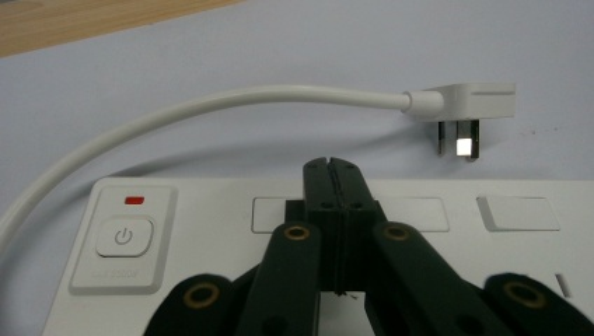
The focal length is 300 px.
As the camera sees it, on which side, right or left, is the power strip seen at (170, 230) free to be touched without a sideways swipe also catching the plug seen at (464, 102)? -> left
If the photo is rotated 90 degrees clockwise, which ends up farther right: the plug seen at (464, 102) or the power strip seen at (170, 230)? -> the plug
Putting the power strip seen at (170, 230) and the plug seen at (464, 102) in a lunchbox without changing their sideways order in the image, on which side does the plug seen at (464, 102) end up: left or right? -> right
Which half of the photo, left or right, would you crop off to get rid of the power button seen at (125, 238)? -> left
